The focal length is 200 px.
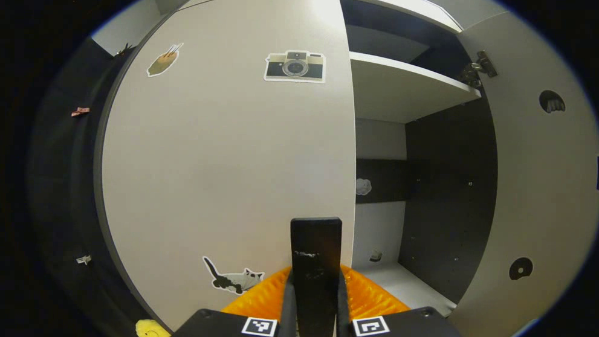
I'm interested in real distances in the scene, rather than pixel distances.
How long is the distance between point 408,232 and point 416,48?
53.6cm

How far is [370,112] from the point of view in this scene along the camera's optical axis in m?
0.402

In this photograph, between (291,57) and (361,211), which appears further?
(361,211)

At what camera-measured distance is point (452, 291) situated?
0.216 meters

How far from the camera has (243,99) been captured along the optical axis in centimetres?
14.5

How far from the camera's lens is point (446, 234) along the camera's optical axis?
0.950ft

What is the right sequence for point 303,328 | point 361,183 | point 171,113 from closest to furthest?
1. point 303,328
2. point 171,113
3. point 361,183

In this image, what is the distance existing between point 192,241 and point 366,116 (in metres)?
0.447

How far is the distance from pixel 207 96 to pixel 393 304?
0.684ft

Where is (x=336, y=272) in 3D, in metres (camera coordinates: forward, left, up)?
(0.107, -0.023, -0.076)

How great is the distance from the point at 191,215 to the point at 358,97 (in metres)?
0.327

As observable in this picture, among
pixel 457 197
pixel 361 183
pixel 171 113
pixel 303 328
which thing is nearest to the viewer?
pixel 303 328

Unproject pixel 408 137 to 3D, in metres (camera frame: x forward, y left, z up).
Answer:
(0.455, -0.291, 0.100)

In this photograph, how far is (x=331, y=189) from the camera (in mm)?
149

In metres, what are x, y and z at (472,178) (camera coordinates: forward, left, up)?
(0.232, -0.294, -0.012)

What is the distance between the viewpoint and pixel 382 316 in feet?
0.177

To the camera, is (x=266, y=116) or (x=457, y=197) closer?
(x=266, y=116)

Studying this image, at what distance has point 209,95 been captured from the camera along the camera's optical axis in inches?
5.58

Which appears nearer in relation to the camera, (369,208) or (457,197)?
(457,197)

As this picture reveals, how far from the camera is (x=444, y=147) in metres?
0.312

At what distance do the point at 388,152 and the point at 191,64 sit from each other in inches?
19.02

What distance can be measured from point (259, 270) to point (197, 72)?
209mm

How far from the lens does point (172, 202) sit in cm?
13.5
